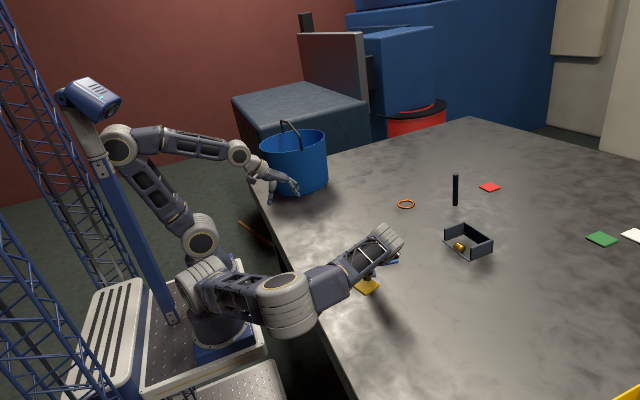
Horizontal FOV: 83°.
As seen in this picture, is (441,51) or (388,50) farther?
(441,51)

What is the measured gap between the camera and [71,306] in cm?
261.2

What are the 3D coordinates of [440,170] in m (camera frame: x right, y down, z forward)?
(0.561, -0.137, 1.674)

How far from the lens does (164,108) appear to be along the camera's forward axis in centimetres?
486.2

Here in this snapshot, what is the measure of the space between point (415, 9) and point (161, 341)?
10.983ft

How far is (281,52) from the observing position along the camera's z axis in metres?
5.096

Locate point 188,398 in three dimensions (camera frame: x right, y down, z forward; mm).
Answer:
(-579, 874, 1583)

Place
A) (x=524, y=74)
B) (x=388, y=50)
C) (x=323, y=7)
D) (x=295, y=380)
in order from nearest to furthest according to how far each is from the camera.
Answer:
(x=295, y=380) < (x=388, y=50) < (x=524, y=74) < (x=323, y=7)

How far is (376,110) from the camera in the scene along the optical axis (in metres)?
3.131

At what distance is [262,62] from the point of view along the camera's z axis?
506.1cm

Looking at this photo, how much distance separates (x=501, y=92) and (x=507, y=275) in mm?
3352

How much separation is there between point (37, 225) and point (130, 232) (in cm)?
403.6

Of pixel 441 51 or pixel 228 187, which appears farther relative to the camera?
pixel 228 187

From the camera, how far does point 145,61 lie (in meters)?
4.575

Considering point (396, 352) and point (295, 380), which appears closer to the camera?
point (396, 352)

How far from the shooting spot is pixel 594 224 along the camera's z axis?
1157 mm

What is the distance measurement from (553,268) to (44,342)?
9.395 ft

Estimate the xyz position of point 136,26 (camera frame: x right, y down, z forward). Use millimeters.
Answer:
(-2246, -2124, 4400)

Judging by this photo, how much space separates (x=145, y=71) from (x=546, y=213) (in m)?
4.837

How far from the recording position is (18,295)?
9.324ft

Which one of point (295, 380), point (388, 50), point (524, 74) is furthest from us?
point (524, 74)

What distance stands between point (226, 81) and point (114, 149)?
14.441 ft

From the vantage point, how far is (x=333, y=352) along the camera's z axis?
88.6 cm
